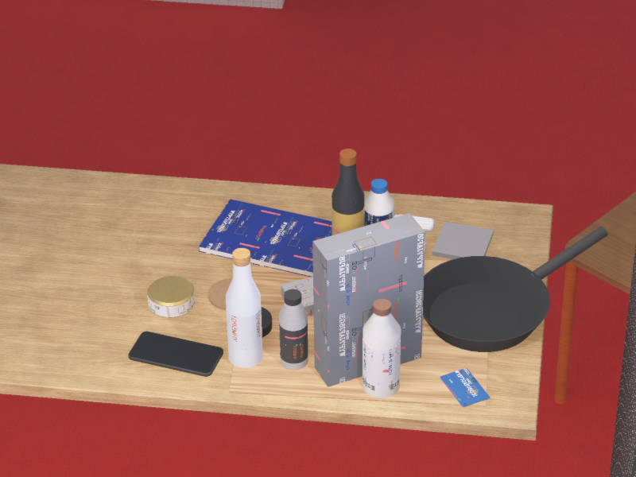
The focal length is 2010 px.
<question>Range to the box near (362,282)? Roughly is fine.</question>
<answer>335 cm.</answer>
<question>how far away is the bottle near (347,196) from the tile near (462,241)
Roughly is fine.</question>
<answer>26 cm.</answer>
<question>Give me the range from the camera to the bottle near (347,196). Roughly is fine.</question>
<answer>363 cm.</answer>
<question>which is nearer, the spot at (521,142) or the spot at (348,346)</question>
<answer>The spot at (348,346).</answer>
